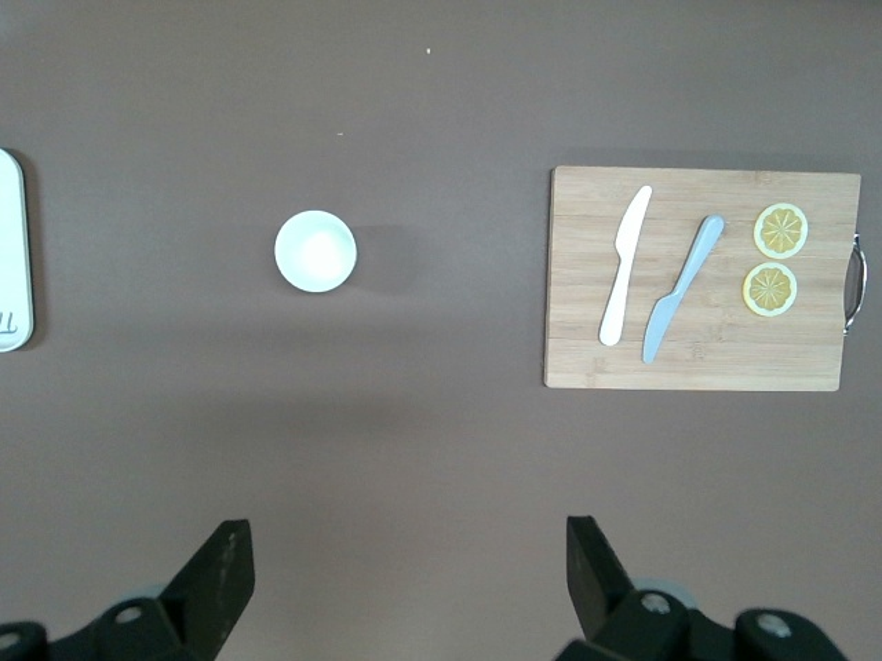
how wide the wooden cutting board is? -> 12.8 inches
